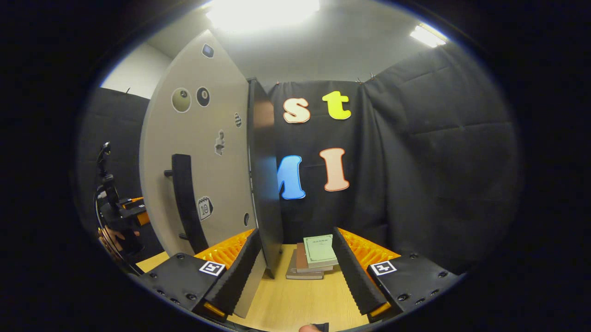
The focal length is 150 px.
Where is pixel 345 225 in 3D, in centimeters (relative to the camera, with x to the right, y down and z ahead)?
(31.0, 40.3, 84.2)

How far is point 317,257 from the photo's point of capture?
1.597 ft

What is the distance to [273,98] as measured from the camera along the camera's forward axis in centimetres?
94.1

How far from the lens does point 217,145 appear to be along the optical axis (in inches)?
10.16

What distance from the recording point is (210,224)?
0.672ft

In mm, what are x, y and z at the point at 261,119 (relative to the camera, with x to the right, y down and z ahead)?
(-127, -204, 493)

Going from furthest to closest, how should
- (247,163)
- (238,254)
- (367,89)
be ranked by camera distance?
(367,89)
(247,163)
(238,254)

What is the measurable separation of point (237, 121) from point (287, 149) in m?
0.543

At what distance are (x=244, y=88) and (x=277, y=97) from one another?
25.26 inches

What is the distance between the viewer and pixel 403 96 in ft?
1.926

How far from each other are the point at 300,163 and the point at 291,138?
0.184 m

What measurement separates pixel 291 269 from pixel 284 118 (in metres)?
0.954

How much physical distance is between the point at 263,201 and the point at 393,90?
100.2 cm

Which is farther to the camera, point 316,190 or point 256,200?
point 316,190

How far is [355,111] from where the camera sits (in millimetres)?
908

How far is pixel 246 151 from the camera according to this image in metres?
0.406

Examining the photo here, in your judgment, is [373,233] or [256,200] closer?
[256,200]

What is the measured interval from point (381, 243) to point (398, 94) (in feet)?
3.419

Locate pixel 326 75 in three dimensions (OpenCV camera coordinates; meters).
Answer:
(0.258, -0.913, 0.999)

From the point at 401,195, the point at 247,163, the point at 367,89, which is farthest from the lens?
the point at 367,89

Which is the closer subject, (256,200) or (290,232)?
(256,200)

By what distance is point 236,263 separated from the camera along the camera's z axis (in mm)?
71

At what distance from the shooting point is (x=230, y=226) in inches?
10.69
